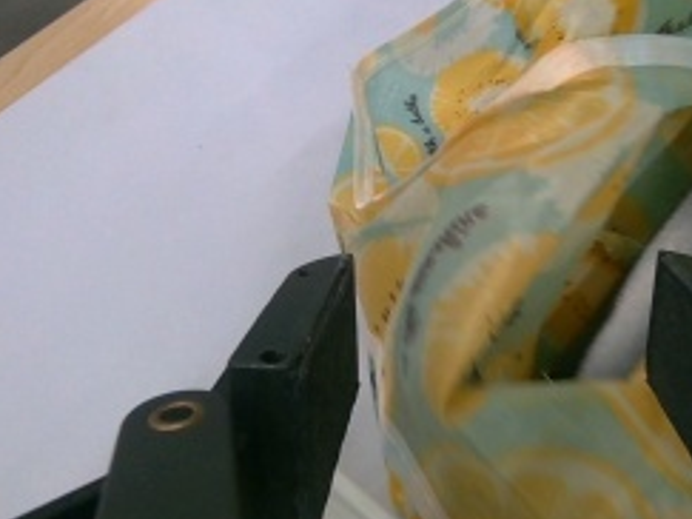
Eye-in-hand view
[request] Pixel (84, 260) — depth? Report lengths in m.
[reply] Its depth is about 0.284 m.
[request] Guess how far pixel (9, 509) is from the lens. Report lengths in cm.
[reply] The depth is 23.2 cm.
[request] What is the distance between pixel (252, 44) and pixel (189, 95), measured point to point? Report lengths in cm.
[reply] Just about 4.3 cm.
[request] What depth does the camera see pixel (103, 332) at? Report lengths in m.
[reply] That's 0.262 m.
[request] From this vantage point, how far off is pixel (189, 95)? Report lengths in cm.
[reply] Looks like 32.4 cm.
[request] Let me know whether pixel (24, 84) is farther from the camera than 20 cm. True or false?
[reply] true
